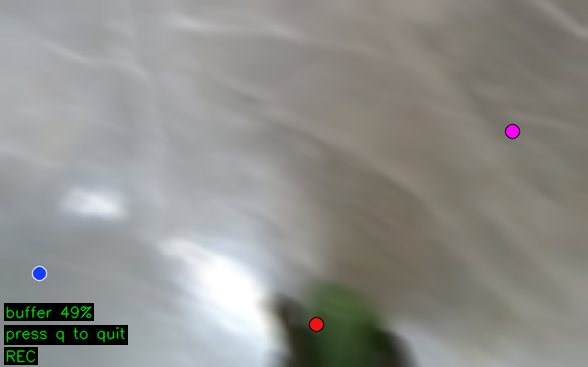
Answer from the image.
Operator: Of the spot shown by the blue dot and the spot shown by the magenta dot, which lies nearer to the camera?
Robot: spot shown by the magenta dot
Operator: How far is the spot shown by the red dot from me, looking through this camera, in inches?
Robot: 4
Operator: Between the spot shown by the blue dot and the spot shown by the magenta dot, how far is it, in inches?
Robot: 5
